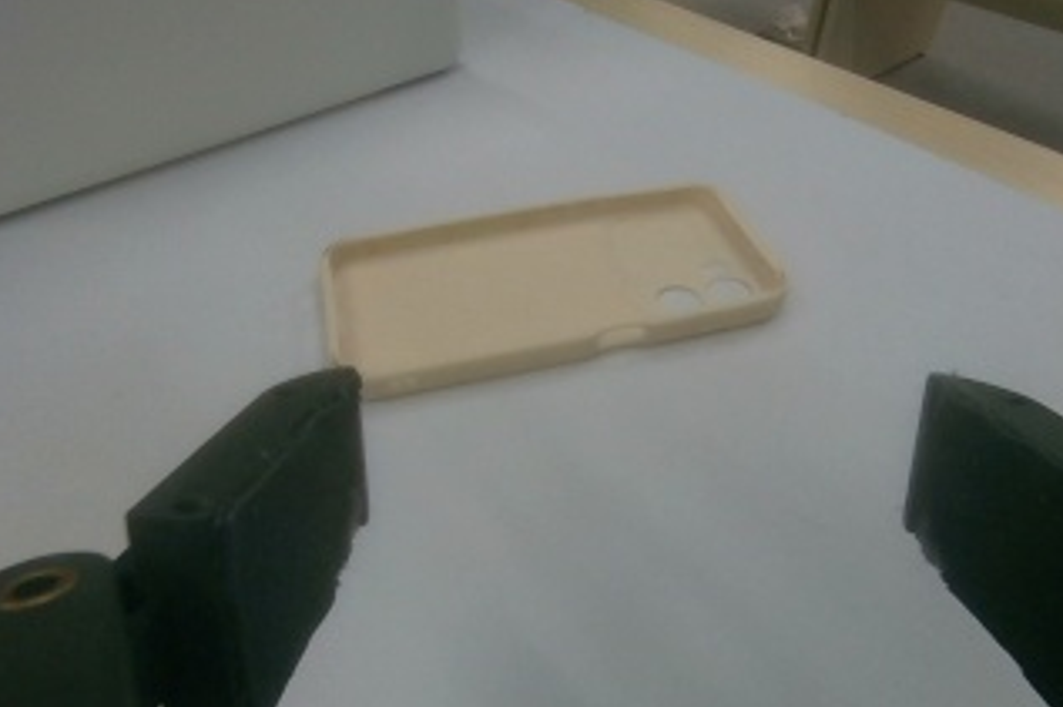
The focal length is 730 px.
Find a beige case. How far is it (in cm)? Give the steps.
Pixel: (477, 299)
Edges: (325, 327), (760, 242)
Span in the image = √((760 - 325)² + (327 - 242)²) = 443 px
Actual span ≈ 16.9 cm
Distance from the camera = focal length × actual span / span in the image = 730 × 16.9 / 443 = 27.8 cm
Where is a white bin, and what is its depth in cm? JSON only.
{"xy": [65, 68], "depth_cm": 29.0}
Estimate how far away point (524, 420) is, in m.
0.24
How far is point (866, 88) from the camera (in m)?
0.46
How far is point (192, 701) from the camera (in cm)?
6.6
